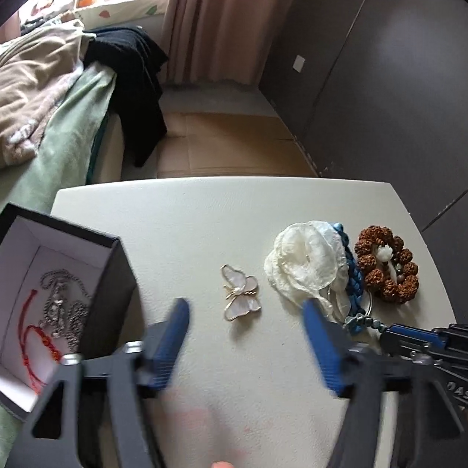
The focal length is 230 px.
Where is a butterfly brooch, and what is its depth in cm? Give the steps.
Position in the image: (241, 292)
Opposite edges: (239, 270), (243, 316)
Span in pixels = sqrt((243 - 239)**2 + (316 - 270)**2) = 46 px
Actual span ~ 3.6 cm
Distance = focal length * actual span / span in pixels = 230 * 3.6 / 46 = 18.0 cm
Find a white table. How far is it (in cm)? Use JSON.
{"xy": [206, 222], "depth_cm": 19.3}
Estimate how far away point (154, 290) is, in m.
0.153
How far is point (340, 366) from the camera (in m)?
0.064
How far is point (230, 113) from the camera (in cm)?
110.4
